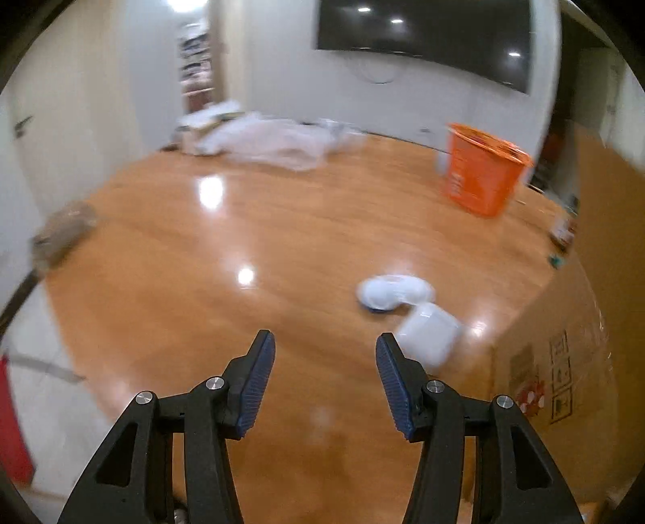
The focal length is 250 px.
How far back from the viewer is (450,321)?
0.161 metres

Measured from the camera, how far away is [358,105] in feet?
5.302

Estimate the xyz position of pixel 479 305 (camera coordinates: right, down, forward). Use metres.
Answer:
(0.145, 0.028, 0.196)

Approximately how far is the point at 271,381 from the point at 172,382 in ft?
0.249

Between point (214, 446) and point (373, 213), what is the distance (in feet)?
0.917

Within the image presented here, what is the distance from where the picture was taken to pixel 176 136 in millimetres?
508

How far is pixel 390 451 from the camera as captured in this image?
0.120m

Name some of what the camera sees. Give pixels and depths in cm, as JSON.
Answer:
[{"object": "wooden table", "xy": [241, 258], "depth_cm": 23.0}, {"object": "orange noodle bowl", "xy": [483, 177], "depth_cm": 26.2}]

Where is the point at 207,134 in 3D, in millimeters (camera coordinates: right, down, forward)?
(-243, -298, 422)

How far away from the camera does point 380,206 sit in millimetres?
297

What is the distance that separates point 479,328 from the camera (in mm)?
180

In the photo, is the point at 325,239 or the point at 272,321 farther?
the point at 325,239

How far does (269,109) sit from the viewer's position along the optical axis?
6.356ft

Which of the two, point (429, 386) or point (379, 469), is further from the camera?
point (379, 469)

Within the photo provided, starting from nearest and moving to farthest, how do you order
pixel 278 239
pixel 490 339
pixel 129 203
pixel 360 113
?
pixel 490 339, pixel 278 239, pixel 129 203, pixel 360 113

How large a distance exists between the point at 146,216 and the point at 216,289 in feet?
0.682

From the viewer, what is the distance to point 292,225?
266 mm

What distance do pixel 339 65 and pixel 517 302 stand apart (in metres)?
2.051
